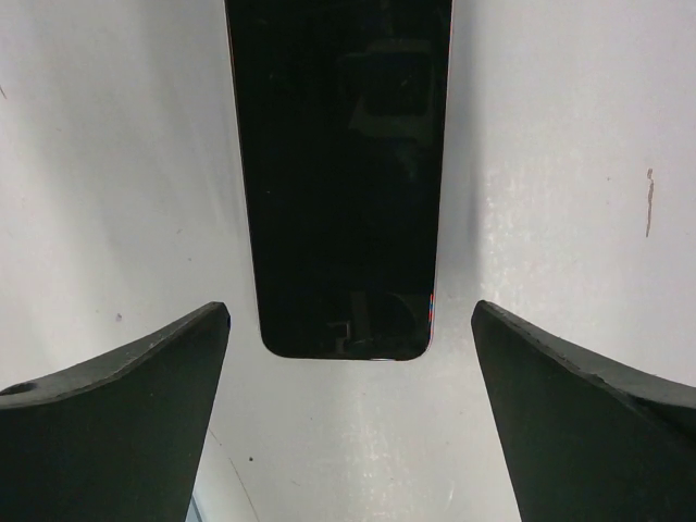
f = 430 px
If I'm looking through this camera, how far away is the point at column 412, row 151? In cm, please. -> 15.4 centimetres
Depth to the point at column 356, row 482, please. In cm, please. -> 21.9 centimetres
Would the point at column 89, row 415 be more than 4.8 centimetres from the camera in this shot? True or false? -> true
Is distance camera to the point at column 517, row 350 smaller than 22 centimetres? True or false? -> true
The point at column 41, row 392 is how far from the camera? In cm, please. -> 7.5 centimetres
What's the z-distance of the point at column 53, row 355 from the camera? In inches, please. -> 7.9 inches
